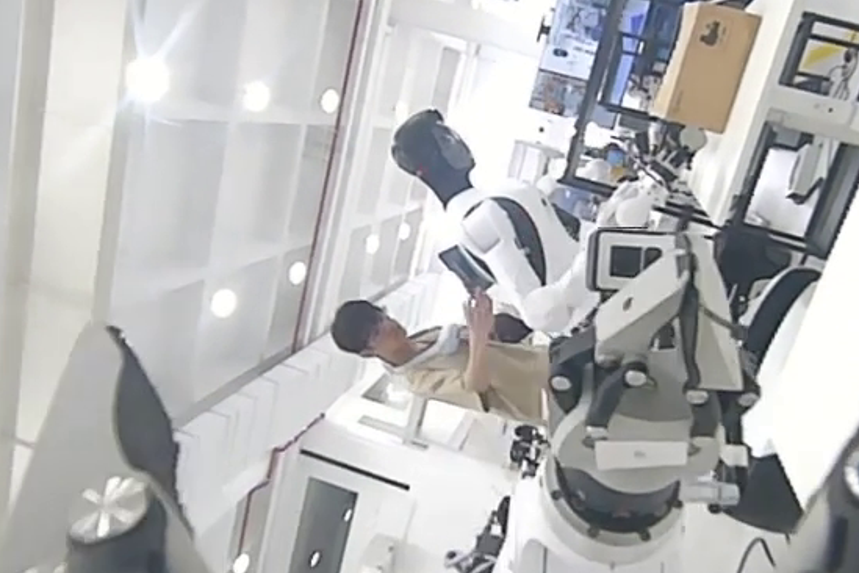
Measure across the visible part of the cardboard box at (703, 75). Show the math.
Actual span ~ 28.7 cm
Edges: (688, 124), (725, 7)
Apparent span = sqrt((725 - 688)**2 + (124 - 7)**2) = 123 px
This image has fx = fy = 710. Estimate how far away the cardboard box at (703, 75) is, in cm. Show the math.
Distance = focal length * actual span / apparent span = 710 * 28.7 / 123 = 165.7 cm
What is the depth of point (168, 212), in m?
4.679
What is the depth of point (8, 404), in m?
4.116
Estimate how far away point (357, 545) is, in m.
5.658
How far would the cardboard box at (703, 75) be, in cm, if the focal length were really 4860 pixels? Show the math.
Distance = focal length * actual span / apparent span = 4860 * 28.7 / 123 = 1134.0 cm
